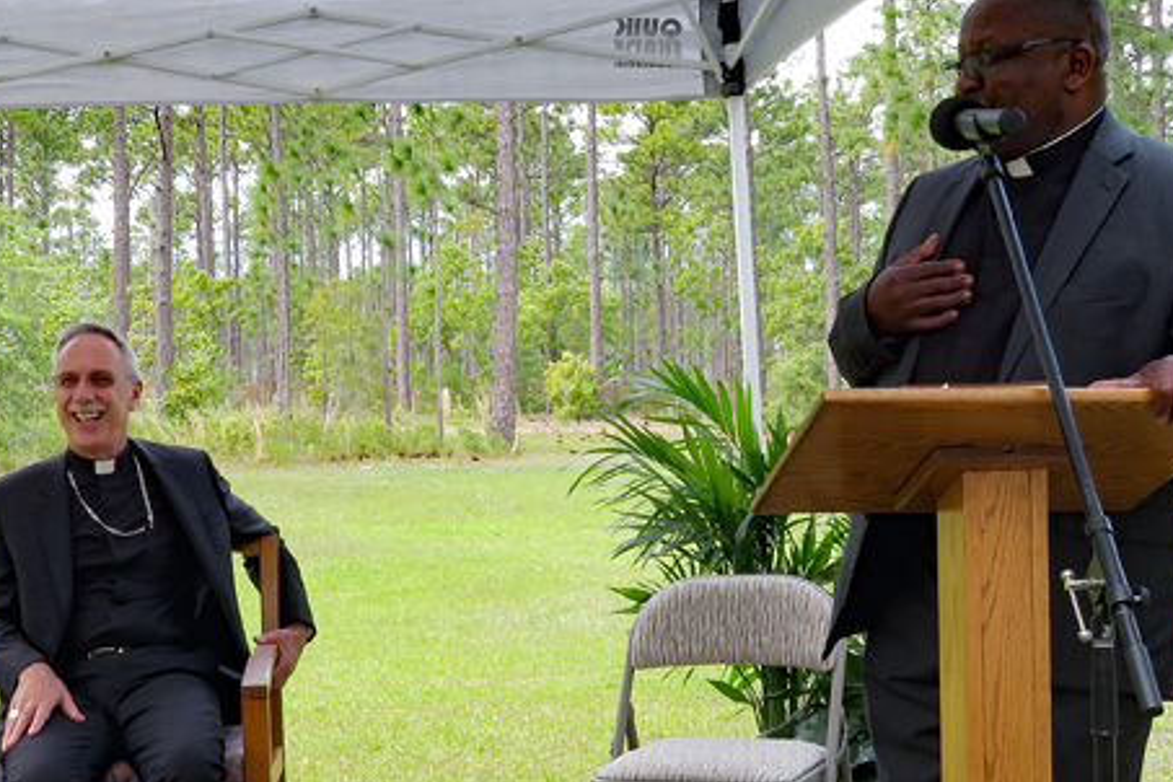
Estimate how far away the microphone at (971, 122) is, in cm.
203.7
